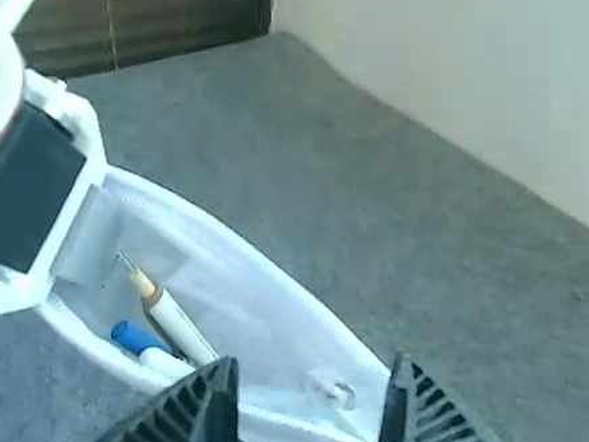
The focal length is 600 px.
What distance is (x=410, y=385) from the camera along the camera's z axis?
0.374 feet

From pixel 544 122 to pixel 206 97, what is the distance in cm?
30.5

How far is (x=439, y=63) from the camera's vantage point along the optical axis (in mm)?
553

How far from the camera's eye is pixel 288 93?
614 mm

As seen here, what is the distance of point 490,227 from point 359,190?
4.15 inches

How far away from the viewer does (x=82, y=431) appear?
31.7 cm

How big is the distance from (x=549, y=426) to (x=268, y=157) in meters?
0.301

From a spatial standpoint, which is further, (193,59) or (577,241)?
(193,59)

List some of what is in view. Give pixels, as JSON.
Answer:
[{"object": "pouch", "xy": [244, 291]}, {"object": "pale pen", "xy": [170, 323]}]

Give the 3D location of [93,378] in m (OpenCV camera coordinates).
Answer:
(-0.116, 0.091, 0.342)

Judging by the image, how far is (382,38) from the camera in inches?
23.68

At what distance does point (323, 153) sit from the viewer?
0.531 m

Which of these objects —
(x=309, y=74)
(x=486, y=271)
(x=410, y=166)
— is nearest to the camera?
(x=486, y=271)

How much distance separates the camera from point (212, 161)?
509 millimetres

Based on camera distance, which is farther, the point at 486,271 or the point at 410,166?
the point at 410,166

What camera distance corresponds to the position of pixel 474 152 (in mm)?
547

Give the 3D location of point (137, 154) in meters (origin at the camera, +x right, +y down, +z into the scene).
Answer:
(-0.132, -0.056, 0.510)
